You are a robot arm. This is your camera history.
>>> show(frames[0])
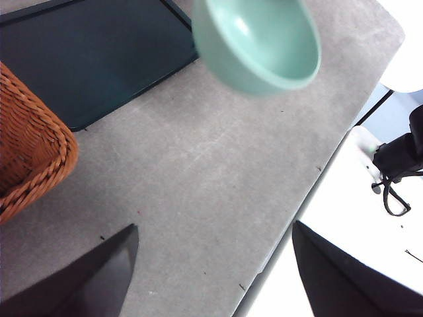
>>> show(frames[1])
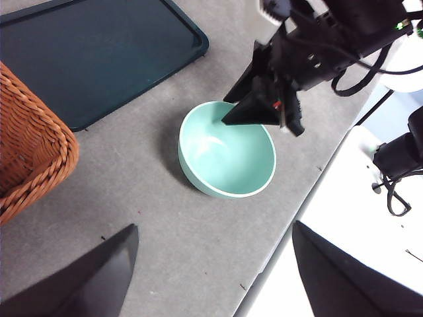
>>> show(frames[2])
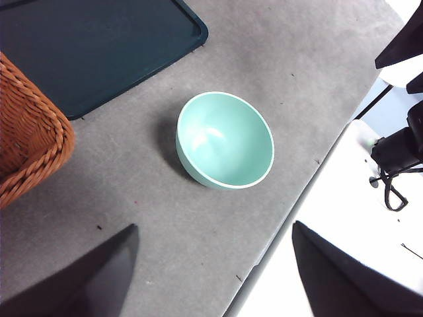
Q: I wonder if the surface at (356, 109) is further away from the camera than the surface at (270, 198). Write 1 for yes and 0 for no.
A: 1
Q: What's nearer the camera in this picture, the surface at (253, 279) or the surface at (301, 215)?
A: the surface at (253, 279)
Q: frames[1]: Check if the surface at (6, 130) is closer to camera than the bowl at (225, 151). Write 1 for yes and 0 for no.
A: 1
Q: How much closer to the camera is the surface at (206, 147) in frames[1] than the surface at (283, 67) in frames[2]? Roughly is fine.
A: 0.12 m
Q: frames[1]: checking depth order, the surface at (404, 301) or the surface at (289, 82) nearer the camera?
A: the surface at (404, 301)
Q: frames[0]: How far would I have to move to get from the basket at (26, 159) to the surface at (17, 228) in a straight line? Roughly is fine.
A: 0.06 m
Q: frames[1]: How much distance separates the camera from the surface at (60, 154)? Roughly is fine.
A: 0.25 m
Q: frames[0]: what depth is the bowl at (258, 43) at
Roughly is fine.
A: 0.37 m
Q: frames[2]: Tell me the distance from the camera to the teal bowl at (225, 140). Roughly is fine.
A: 0.40 m
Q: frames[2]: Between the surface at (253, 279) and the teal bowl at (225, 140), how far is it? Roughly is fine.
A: 0.17 m
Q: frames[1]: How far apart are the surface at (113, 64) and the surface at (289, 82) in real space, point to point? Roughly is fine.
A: 0.22 m
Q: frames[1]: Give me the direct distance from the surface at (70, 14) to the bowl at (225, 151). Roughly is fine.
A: 0.27 m
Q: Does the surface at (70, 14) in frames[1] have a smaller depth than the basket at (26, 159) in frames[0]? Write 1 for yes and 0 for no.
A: 0
